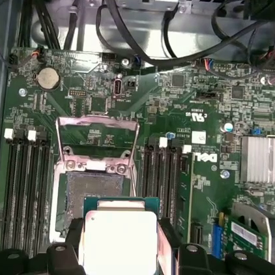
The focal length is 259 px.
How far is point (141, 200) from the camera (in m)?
0.157
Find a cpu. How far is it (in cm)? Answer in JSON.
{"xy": [120, 243], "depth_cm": 15.0}
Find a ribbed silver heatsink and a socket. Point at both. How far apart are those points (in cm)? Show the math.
Ribbed silver heatsink: pixel (268, 158), depth ~ 23.1 cm
Socket: pixel (94, 190), depth ~ 23.5 cm
Difference across the image ~ 15.9 cm
Depth difference = 23.5 - 23.1 = 0.4 cm
Distance = sqrt(difference across the image**2 + depth difference**2) = sqrt(15.9**2 + 0.4**2) = 15.9 cm
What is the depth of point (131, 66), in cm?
24.8
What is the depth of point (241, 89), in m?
0.247
